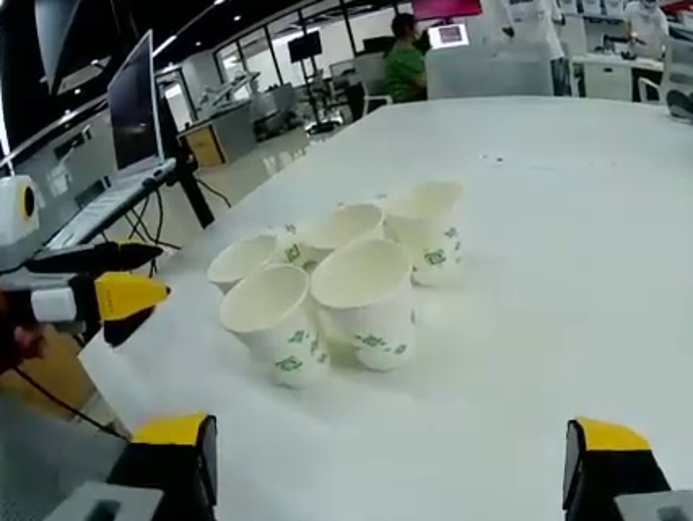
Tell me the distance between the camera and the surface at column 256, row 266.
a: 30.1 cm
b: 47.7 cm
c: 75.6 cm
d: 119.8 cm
a: 30.1 cm
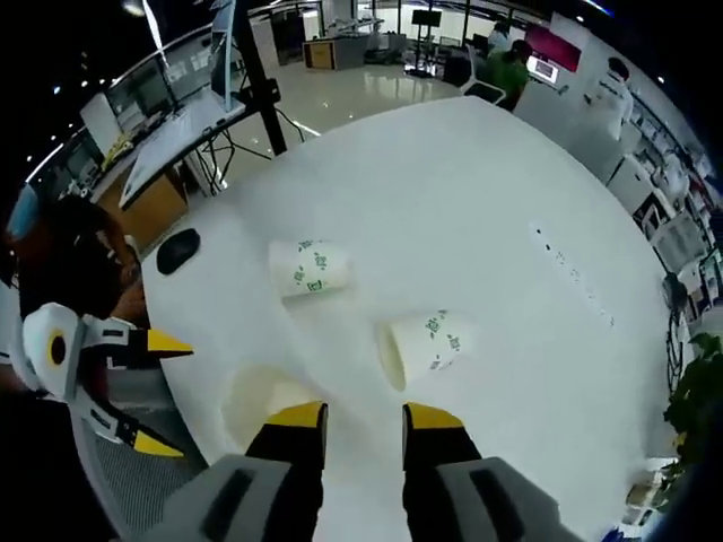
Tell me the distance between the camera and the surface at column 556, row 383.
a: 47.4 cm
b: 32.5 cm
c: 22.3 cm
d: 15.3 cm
c: 22.3 cm
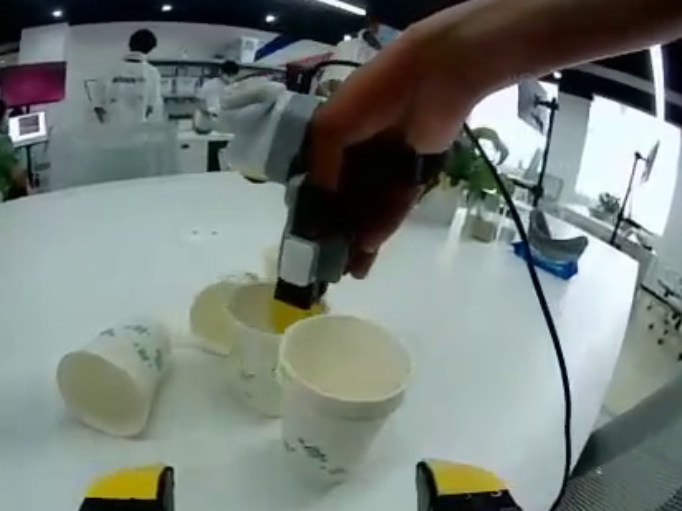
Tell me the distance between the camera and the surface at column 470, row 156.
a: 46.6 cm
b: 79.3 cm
b: 79.3 cm
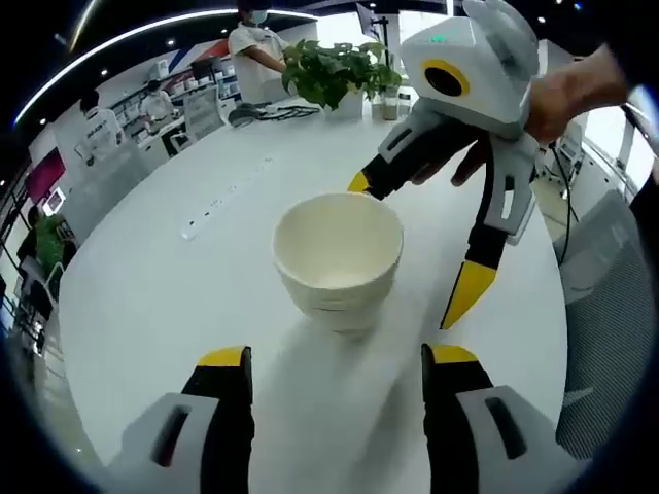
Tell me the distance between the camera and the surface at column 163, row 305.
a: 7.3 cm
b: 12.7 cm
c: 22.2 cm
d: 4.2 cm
c: 22.2 cm
